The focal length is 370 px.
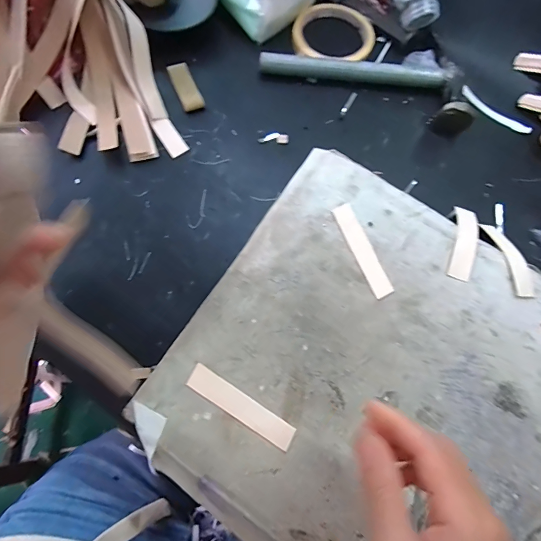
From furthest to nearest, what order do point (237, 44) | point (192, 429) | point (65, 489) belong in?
point (237, 44) → point (65, 489) → point (192, 429)

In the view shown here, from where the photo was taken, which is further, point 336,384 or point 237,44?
point 237,44

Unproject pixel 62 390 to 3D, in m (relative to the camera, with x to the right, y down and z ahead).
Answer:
(-0.536, 0.307, 0.958)

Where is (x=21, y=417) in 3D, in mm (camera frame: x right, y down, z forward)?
(-568, 335, 850)

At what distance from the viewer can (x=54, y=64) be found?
37.9cm

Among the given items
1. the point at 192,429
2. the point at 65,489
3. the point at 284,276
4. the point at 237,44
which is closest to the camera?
the point at 192,429

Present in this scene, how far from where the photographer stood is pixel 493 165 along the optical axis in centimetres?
40.7

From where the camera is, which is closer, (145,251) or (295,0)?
(145,251)

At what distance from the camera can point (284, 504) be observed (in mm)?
265

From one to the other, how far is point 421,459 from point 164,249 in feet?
0.861

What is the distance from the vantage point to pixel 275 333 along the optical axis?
301mm

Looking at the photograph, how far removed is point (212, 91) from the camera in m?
0.407

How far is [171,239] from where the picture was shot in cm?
34.9

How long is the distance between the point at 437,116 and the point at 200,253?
0.300 metres

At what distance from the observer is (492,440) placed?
28.7 cm

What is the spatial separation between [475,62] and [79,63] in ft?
1.453

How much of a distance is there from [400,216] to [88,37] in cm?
36.0

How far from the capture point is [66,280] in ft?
1.076

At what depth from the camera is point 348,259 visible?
326 mm

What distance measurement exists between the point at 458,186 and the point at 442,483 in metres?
0.306

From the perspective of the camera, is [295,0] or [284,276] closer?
[284,276]

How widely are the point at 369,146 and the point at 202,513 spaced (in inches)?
17.77

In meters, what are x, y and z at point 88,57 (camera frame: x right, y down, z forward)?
(-0.189, -0.221, 0.388)
